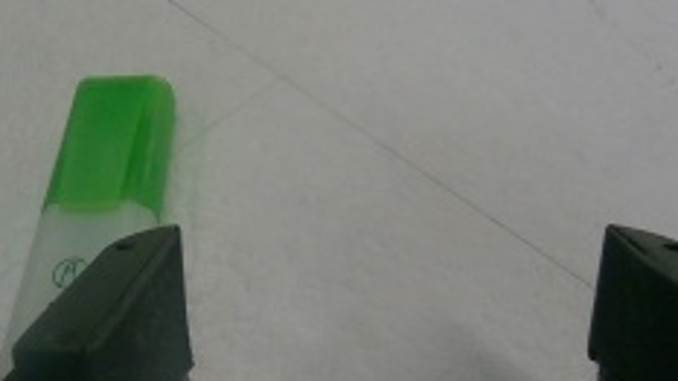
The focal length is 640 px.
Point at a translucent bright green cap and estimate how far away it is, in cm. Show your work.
Pixel: (109, 170)
Edge pixels: (66, 136), (170, 151)
Size in pixels = sqrt((170 - 66)^2 + (151 - 136)^2) = 105 px
Real size: about 2.3 cm
Depth = focal length * real size / size in pixels = 640 * 2.3 / 105 = 14.0 cm
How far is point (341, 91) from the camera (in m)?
0.172
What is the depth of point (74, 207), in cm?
13.4
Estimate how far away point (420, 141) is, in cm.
16.2
